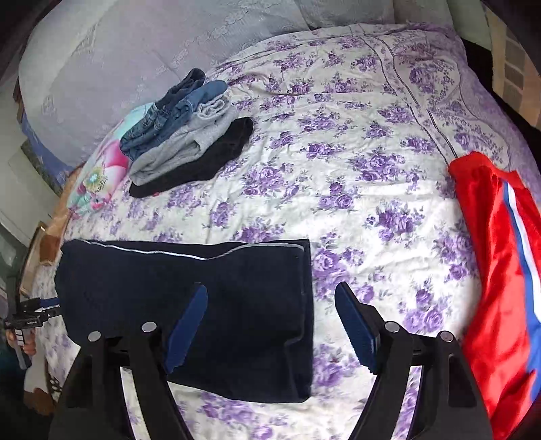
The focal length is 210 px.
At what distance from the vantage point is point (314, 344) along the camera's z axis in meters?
0.158

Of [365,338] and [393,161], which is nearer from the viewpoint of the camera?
[365,338]

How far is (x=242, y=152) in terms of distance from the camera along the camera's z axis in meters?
0.349

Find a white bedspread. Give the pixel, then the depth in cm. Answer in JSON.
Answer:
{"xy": [338, 169], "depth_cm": 25.7}

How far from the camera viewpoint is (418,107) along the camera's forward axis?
27.0 cm

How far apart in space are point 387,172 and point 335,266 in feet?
0.470

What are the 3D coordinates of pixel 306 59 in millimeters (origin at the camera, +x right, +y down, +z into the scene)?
(78, -382, 345)

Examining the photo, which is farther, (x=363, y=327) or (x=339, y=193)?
(x=339, y=193)

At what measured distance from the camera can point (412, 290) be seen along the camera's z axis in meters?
0.152

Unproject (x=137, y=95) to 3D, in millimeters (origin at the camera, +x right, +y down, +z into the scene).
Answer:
(-522, -521, 547)

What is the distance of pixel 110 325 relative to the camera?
230 millimetres

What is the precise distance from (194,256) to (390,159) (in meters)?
0.293

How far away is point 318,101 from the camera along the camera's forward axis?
35.7 cm

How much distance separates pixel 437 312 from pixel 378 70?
43.5 cm

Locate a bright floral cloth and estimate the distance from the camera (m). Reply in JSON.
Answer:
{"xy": [101, 176], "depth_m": 0.436}

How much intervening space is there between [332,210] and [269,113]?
0.289m

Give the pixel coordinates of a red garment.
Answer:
[500,271]

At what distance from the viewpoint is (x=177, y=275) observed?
0.245 metres

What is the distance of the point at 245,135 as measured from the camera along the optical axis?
36.6 centimetres

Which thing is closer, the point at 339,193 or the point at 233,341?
the point at 233,341
